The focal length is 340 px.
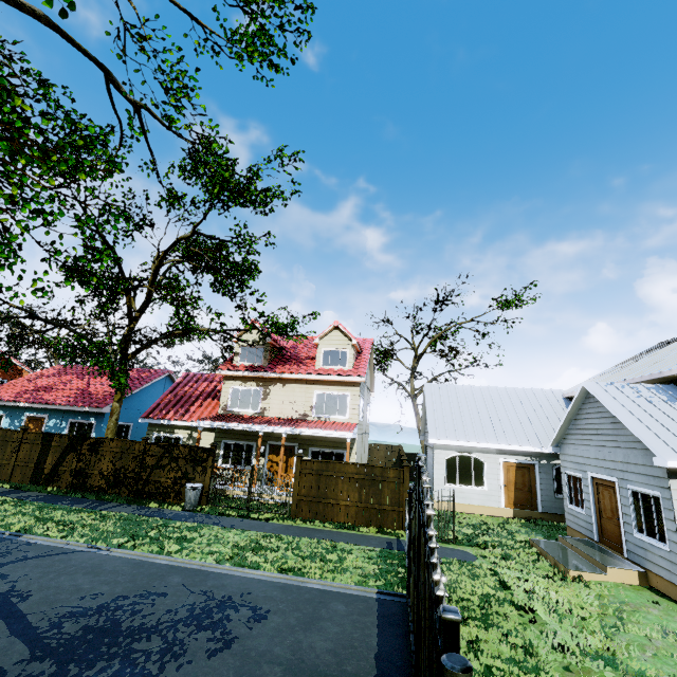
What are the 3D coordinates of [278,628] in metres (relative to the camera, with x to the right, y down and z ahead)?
(-1.16, 5.64, 6.57)

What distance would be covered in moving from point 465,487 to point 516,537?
3.83 m

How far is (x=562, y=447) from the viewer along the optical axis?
14.3 meters

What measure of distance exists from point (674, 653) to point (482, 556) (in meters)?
5.34

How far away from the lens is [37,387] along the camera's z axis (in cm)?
2369

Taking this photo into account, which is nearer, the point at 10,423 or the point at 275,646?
the point at 275,646

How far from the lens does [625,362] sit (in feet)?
61.2

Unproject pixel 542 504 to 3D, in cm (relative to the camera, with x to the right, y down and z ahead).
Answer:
(962, 782, 1598)

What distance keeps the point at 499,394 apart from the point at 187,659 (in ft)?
61.3

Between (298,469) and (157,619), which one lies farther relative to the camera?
(298,469)

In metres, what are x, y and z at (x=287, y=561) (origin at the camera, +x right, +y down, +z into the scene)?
(-1.48, 6.41, 9.74)

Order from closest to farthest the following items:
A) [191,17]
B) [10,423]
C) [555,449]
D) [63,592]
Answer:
1. [63,592]
2. [191,17]
3. [555,449]
4. [10,423]

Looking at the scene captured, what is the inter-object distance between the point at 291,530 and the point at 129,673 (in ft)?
24.5

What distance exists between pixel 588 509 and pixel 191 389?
71.0ft

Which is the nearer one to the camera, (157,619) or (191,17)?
(157,619)

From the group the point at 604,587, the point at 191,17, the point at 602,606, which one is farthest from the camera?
the point at 191,17

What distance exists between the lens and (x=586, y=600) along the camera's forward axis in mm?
8352

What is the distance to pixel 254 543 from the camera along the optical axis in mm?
10688

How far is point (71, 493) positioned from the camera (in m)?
15.0

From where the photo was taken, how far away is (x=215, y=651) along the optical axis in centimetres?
580

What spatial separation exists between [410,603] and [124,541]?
858 cm

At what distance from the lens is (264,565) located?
30.8 feet

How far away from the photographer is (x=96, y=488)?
599 inches
